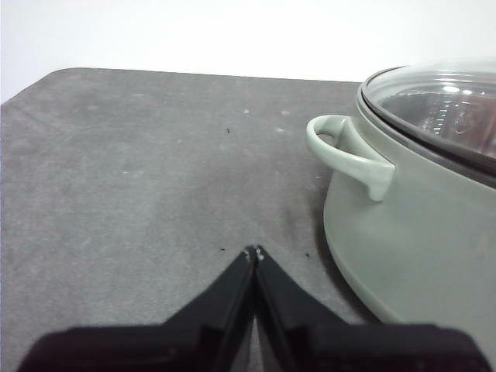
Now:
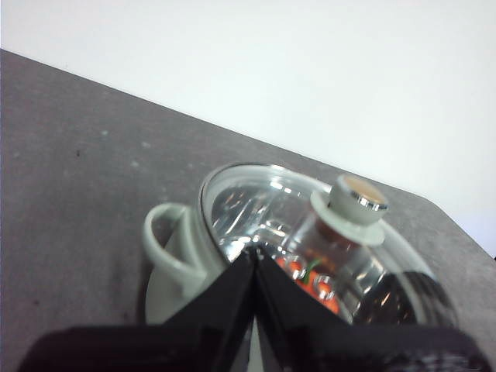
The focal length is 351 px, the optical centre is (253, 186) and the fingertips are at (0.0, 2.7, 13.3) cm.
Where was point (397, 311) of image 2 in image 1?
out of view
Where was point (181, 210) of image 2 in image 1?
[342, 120]
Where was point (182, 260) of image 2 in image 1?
[361, 156]
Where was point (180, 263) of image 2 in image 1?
[359, 158]
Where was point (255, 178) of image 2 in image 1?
[423, 85]
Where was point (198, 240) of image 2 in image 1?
[374, 135]
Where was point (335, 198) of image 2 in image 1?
out of view
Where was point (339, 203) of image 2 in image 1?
out of view
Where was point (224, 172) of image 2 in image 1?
[379, 78]
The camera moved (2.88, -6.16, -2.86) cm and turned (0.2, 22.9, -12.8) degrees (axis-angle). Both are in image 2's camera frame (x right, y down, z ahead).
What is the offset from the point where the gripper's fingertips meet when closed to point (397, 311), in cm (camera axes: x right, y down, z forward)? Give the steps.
Match in image 1: out of view, so can't triangulate
Estimated depth: about 32.3 cm
Right of the camera: about 13.1 cm
Down from the camera: about 11.5 cm
Offset = (right, down, depth) - fingertips = (13.1, 11.5, 32.3) - (0.0, 2.7, 13.3) = (13.1, 8.8, 19.0) cm
Would closing now pinch that exact spot? no
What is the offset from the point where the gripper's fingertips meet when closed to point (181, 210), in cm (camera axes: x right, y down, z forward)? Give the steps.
Match in image 1: (342, 120)
Lens distortion: small
Without the rotation = (342, 120) rotated by (-0.2, -22.9, 12.8) degrees = (213, 128)
Disparity in y = 128 - 210 = -82 px
Pixels from centre = 128 - 186 = -58 px
Depth = (focal length * move down - pixels from centre * move ahead) / disparity = (351 * (-6.16) - (-58) * (-2.86)) / (-82) = (-2162.16 - 165.88) / (-82) = -2328.04 / (-82) = 28.4 cm
Right of the camera = (x - centre x) * depth / focal length = (181 - 253) * 28.4 / 351 = -5.8 cm
Down from the camera = (y - centre y) * depth / focal length = (210 - 186) * 28.4 / 351 = 1.9 cm
Offset = (right, down, depth) - fingertips = (-5.8, 1.9, 28.4) - (0.0, 2.7, 13.3) = (-5.8, -0.8, 15.1) cm
Would closing now pinch that exact spot? no
